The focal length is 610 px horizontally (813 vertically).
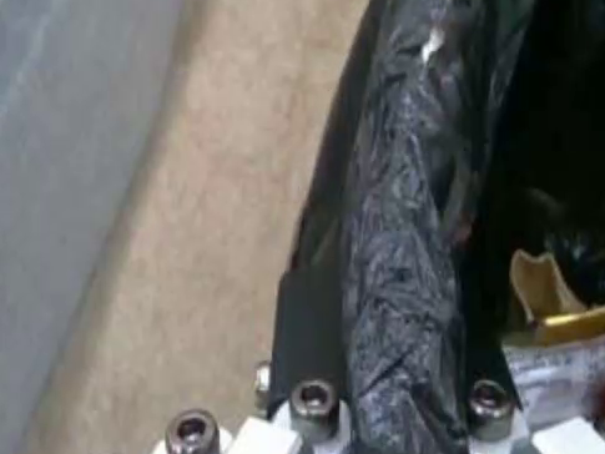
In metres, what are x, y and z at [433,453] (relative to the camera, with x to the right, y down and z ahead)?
(0.019, 0.025, 0.088)

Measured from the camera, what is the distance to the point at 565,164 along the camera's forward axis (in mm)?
215

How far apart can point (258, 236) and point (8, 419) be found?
0.735 ft

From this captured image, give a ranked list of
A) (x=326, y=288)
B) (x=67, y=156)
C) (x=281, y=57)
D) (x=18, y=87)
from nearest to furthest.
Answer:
(x=326, y=288), (x=18, y=87), (x=67, y=156), (x=281, y=57)

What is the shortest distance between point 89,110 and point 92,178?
1.78 inches

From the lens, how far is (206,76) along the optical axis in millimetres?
613

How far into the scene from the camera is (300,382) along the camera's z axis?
0.326 ft

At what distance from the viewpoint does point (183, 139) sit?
0.586m

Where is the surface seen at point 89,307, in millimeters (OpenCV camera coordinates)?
(-184, 52, 528)

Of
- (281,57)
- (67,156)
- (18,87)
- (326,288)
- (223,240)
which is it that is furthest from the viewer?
(281,57)

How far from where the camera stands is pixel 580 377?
19.1 cm

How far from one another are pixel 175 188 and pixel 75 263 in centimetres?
10.4

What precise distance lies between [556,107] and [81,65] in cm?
37.1

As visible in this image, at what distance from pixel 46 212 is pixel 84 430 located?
13.4cm

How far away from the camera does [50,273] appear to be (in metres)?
0.475

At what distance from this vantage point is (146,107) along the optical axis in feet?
1.886

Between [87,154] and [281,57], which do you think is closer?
[87,154]

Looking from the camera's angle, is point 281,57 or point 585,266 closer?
point 585,266

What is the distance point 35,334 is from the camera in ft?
1.548

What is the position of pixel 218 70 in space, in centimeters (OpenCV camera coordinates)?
(-8.3, -11.7, 61.4)

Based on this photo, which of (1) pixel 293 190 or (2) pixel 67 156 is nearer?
(2) pixel 67 156

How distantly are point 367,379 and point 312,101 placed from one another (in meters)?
0.503

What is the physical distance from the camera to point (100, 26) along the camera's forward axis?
48.5 centimetres
